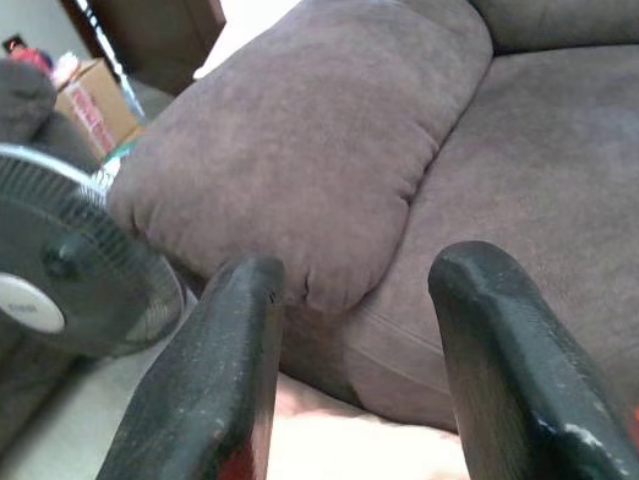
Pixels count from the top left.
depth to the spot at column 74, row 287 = 24.5 inches.
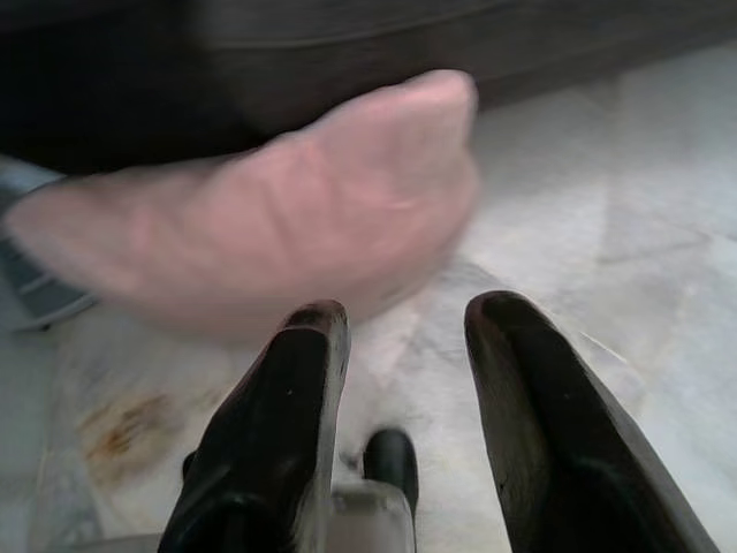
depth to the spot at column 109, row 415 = 27.5 inches.
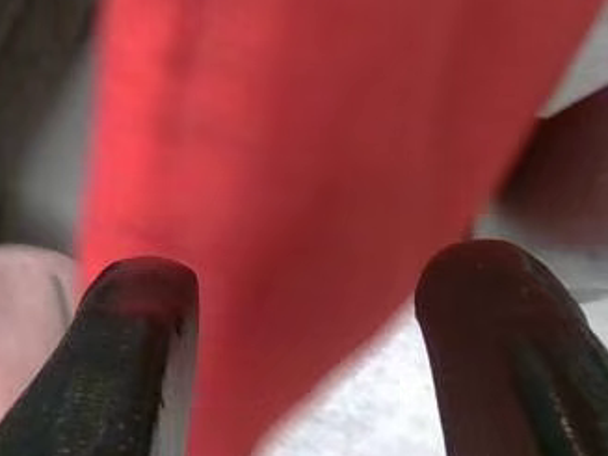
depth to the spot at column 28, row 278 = 24.2 inches.
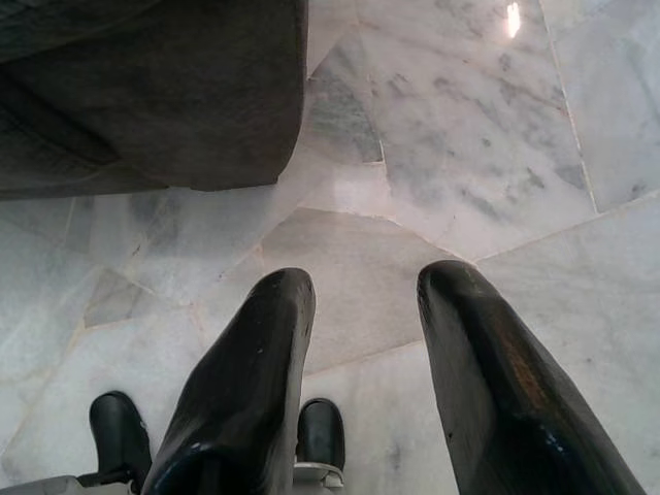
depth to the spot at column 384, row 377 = 25.5 inches.
